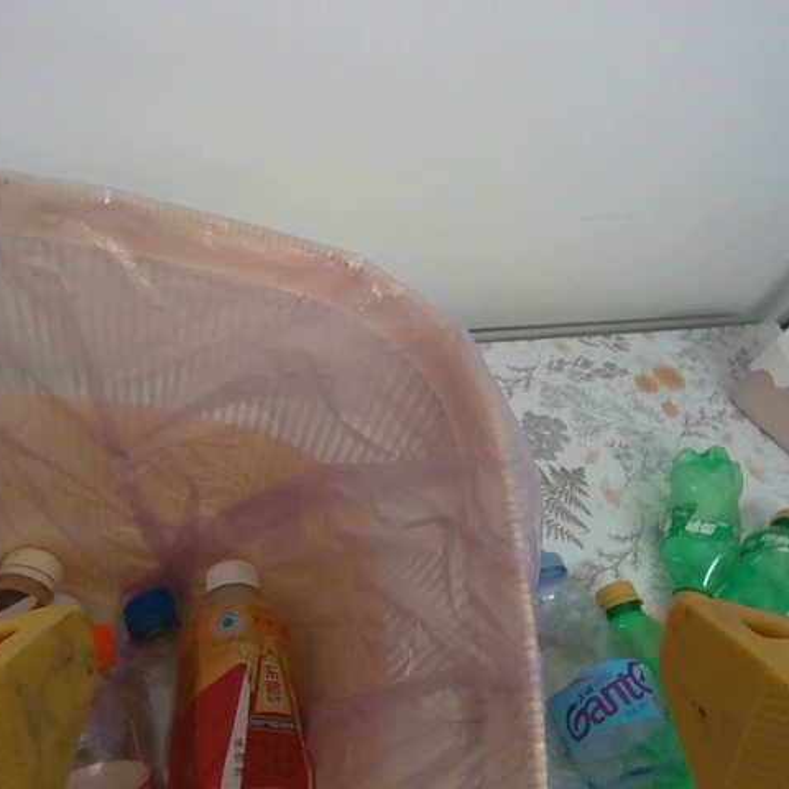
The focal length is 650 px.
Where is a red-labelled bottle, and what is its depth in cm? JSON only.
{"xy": [239, 691], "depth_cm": 29.9}
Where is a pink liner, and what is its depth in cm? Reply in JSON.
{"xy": [337, 461], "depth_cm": 27.7}
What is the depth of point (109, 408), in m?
0.291
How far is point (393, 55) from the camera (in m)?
0.475
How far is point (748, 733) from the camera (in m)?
0.074
